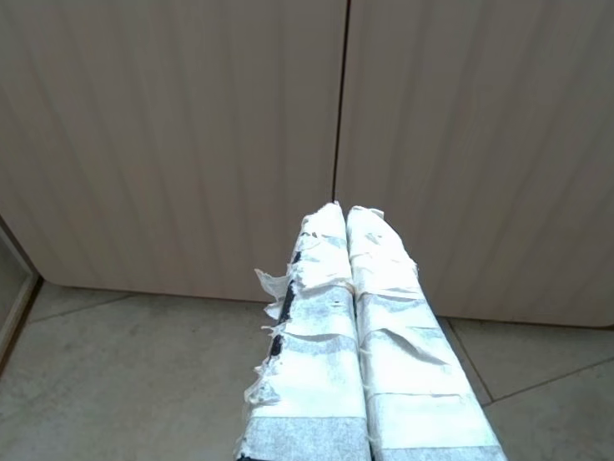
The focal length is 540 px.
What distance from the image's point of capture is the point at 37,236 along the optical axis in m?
0.717

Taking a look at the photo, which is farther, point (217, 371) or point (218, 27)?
point (217, 371)

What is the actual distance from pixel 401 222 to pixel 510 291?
8.25 inches

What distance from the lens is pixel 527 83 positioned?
18.73 inches

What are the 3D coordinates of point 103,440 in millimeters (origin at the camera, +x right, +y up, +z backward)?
(-273, -283, -718)

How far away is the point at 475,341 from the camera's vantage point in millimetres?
826

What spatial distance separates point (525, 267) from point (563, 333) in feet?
0.727

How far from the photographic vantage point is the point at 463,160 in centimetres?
55.3

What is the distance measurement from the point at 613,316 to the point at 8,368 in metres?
0.871

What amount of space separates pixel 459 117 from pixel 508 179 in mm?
104

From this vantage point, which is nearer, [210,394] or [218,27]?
[218,27]

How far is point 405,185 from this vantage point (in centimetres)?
58.9

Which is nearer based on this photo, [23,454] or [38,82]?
[38,82]

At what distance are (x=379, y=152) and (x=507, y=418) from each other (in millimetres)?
445

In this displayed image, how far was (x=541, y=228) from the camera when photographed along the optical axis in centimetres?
62.7

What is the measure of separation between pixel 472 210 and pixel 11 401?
67.0 centimetres

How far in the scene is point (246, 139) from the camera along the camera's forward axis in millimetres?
552

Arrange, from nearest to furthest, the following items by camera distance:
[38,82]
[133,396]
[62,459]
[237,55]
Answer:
1. [237,55]
2. [38,82]
3. [62,459]
4. [133,396]

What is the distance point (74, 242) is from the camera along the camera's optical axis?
723 millimetres

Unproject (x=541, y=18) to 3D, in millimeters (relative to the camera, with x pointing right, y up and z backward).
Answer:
(180, 161, -429)

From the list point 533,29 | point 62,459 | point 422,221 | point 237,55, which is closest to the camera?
point 533,29

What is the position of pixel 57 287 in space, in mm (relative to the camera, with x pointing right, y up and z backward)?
(-401, -93, -875)

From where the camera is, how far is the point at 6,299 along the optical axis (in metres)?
0.789
